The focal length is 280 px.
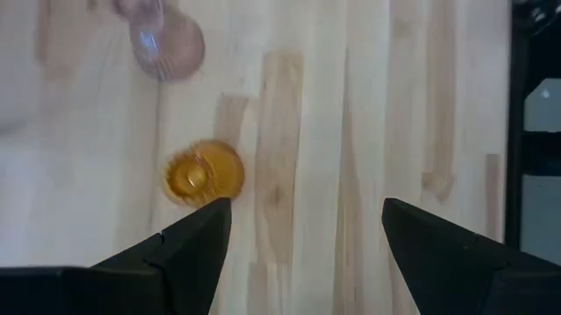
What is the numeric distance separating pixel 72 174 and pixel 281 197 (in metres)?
0.201

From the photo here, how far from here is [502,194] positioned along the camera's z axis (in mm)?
306

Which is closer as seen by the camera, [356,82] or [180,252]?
[180,252]

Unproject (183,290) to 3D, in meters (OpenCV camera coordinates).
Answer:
(-0.024, 0.031, 0.068)

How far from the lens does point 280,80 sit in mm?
287

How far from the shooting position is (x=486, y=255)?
0.063m

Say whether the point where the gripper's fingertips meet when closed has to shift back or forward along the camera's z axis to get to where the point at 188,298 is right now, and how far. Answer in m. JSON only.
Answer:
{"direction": "back", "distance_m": 0.038}

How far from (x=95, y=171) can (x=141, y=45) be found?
0.131m

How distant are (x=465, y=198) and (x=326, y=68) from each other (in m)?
0.203

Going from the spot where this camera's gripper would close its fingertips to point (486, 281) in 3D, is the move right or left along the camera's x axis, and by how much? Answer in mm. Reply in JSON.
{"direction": "right", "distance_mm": 33}

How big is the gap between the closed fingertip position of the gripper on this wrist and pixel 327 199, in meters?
0.182

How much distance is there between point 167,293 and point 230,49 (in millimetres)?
264

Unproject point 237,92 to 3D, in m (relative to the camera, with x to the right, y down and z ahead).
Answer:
(-0.045, -0.068, 0.283)

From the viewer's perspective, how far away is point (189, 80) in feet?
0.915

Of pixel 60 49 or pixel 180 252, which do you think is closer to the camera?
pixel 180 252

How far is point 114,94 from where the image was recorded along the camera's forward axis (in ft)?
0.892

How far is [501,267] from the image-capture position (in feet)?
0.191

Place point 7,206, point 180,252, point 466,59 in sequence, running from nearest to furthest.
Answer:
point 180,252 < point 7,206 < point 466,59

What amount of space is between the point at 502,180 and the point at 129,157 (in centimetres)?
39.0

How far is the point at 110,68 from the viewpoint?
27.2 centimetres

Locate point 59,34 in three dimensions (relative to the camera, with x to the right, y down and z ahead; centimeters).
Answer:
(-21.4, -12.1, 26.9)

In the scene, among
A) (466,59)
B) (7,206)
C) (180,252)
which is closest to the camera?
(180,252)

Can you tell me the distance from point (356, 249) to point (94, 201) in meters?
0.260

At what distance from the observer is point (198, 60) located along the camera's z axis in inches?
11.03

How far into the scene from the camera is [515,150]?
0.309 meters

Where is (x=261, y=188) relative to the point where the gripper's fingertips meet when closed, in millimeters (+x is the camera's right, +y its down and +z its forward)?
(-31, 9, 172)
